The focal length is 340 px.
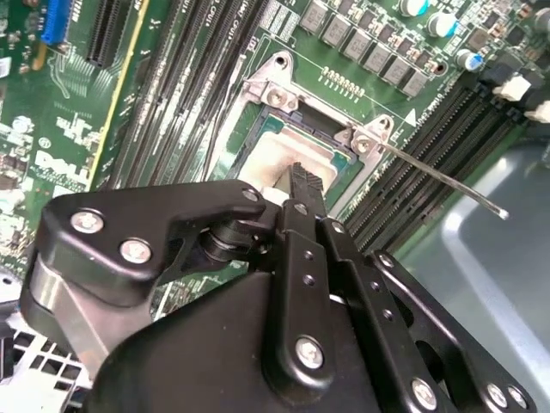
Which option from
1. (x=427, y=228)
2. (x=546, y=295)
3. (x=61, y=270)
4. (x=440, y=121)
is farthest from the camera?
(x=427, y=228)

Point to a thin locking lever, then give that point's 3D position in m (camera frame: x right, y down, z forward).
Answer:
(434, 173), at (0.059, -0.011, 0.124)

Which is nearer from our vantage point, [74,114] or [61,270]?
[61,270]

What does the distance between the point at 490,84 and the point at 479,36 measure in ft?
0.068

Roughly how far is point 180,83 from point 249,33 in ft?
0.120

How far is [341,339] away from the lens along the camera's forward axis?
81 mm

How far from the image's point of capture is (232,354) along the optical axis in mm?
64

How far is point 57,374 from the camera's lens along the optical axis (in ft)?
0.779

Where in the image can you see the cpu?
(288, 155)

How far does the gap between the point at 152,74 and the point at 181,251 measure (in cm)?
8.6

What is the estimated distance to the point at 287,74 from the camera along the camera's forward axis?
146 millimetres

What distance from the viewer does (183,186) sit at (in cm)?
10.2

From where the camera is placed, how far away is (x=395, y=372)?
6.9cm

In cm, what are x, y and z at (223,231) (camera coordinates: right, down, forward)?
(-1.6, 0.9, 11.1)

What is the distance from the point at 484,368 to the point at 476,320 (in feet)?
0.219

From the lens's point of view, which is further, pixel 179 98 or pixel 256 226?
pixel 179 98

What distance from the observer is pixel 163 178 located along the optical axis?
6.75 inches

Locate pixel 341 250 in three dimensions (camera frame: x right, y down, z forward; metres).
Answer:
(0.023, 0.016, 0.117)

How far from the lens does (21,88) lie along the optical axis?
0.490ft
